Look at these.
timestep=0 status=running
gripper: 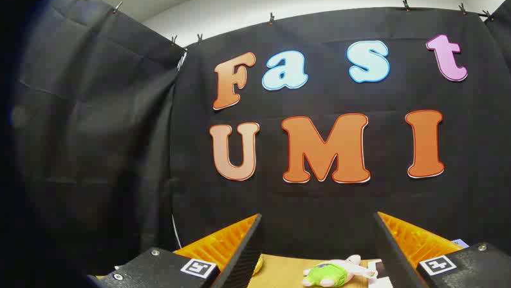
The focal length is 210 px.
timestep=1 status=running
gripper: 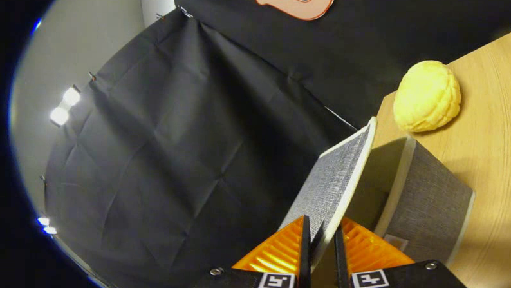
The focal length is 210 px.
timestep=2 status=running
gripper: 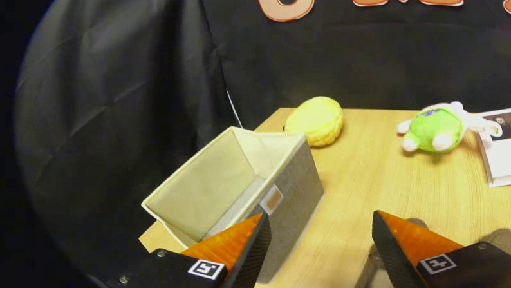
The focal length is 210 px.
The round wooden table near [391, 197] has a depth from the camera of 13 inches.
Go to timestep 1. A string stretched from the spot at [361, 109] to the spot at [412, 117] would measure 24 inches.
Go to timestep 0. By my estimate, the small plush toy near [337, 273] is 18 inches from the camera.
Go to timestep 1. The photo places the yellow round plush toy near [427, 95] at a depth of 10 inches.
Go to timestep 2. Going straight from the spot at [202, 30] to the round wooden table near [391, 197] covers 42 inches.
